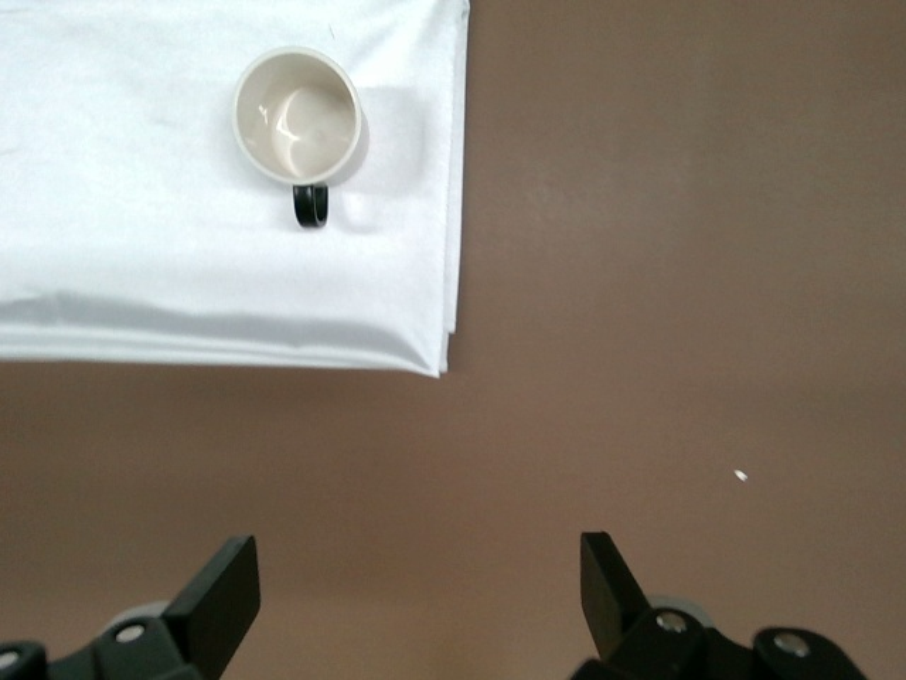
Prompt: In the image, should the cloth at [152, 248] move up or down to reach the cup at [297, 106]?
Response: up

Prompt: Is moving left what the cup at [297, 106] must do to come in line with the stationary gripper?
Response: no

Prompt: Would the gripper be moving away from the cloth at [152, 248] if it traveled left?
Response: no

